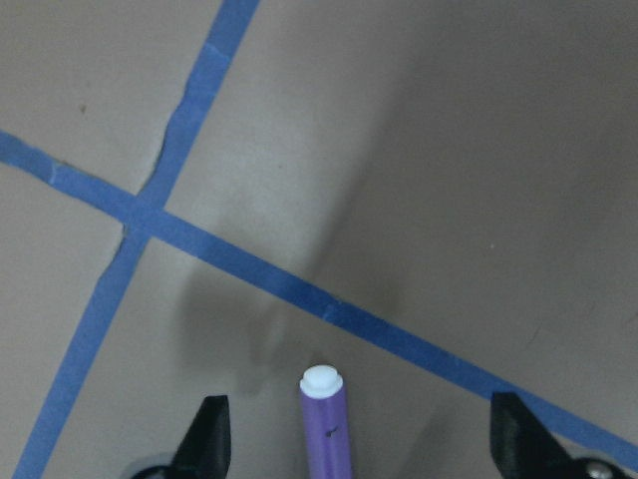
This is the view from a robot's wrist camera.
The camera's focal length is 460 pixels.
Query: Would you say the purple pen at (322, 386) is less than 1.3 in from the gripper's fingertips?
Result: yes
